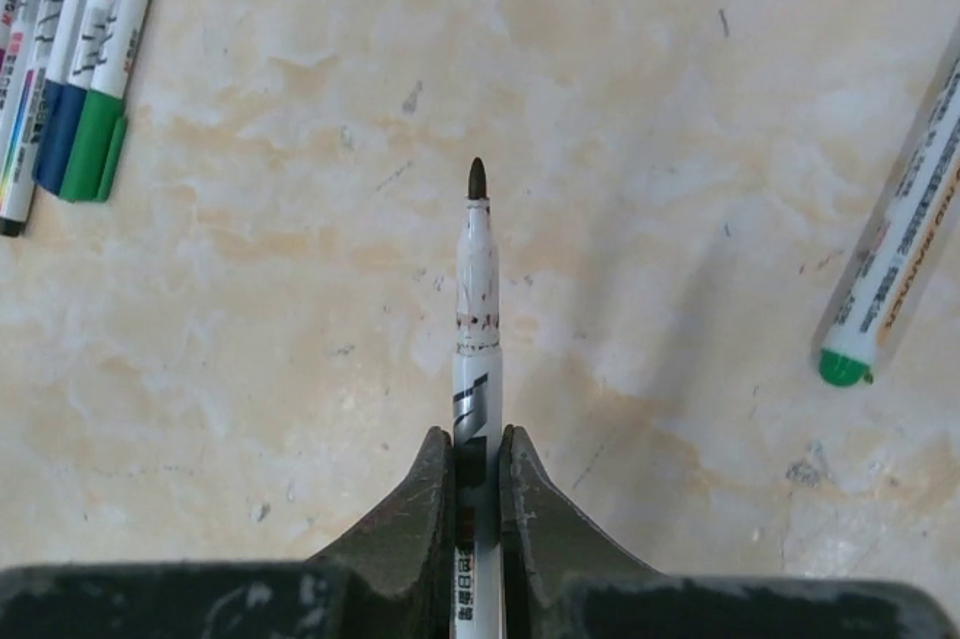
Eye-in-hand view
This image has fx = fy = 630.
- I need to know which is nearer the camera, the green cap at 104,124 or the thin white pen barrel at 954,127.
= thin white pen barrel
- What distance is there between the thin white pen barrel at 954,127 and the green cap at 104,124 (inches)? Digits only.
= 10
